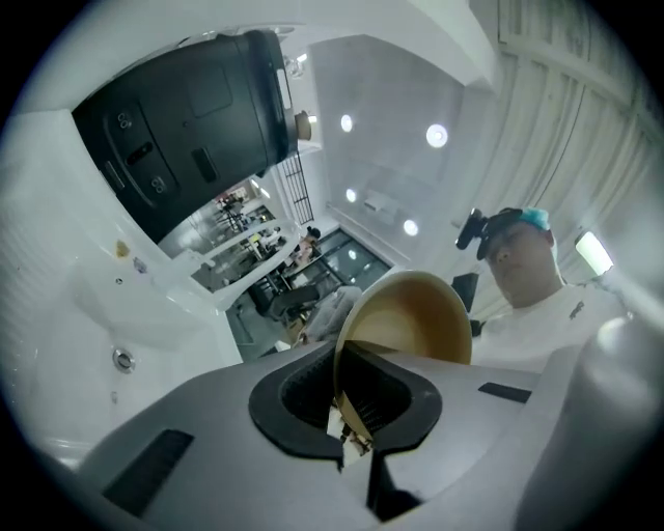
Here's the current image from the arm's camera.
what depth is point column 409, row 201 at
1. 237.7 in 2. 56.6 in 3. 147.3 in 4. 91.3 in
3.
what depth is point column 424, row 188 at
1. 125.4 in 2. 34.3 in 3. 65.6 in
1.
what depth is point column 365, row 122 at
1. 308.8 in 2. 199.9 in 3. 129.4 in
3.
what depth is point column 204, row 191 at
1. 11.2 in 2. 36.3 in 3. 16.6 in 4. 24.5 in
3.
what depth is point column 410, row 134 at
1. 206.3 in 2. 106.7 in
2.
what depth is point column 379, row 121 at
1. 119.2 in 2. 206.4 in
1.
